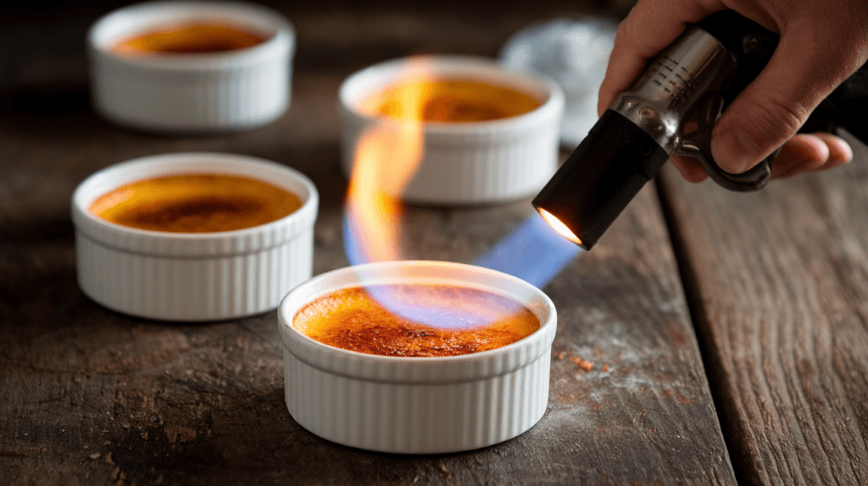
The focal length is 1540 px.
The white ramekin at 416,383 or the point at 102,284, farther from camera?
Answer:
The point at 102,284.
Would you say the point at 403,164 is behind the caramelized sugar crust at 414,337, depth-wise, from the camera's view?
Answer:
Yes.
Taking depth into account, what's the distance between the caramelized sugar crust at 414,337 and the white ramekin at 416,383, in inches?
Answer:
1.4 in.
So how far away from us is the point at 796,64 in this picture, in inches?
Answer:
19.2 in.
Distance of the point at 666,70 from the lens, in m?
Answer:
0.511 m.
